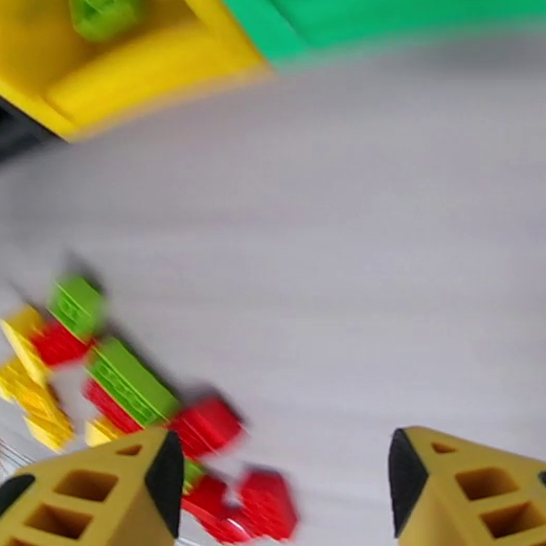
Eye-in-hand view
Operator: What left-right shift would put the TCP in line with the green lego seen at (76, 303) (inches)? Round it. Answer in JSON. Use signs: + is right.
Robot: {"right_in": -6}
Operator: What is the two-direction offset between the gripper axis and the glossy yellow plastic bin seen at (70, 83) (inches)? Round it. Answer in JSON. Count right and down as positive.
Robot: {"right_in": -4, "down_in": -3}
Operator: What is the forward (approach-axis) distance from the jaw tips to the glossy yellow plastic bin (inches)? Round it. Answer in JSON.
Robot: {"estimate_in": 5}
